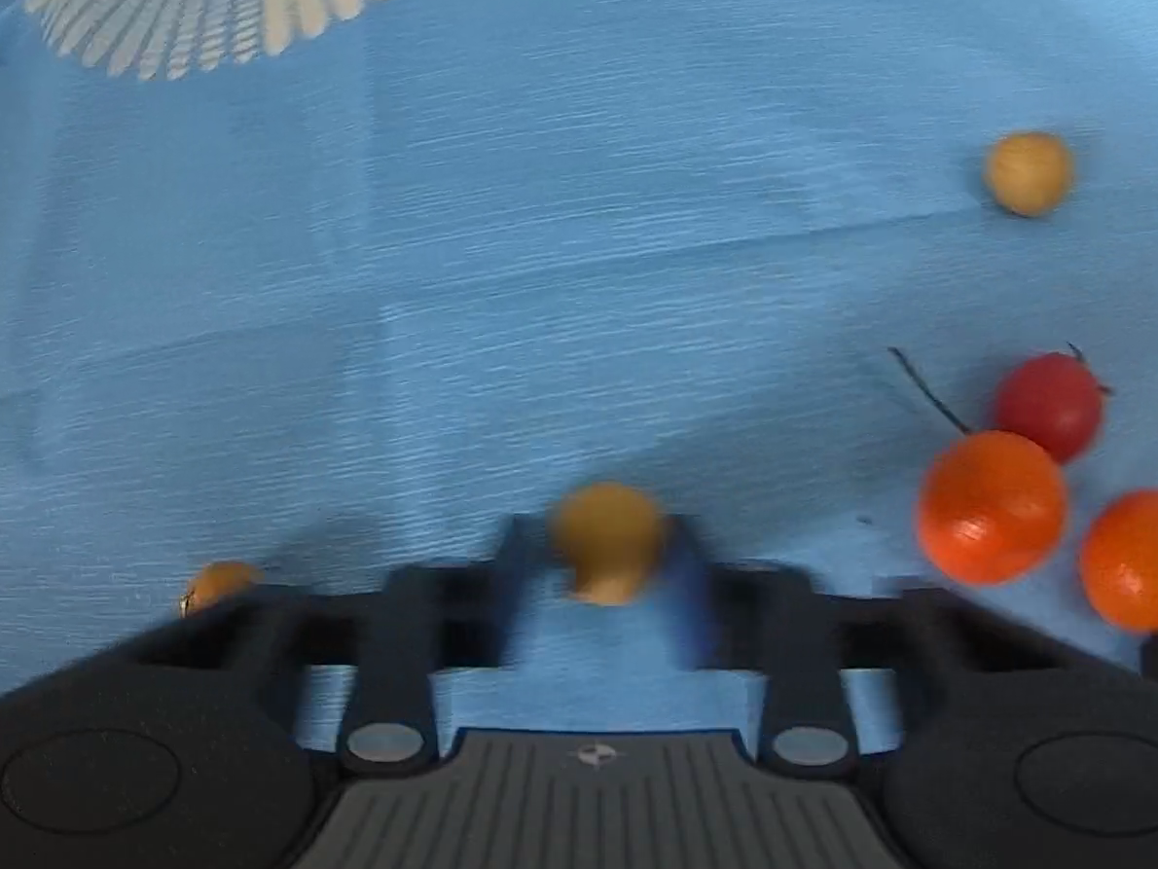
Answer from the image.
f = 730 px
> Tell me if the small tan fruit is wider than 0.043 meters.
nope
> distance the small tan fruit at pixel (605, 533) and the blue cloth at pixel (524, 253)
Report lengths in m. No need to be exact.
0.08
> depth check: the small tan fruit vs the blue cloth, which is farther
blue cloth
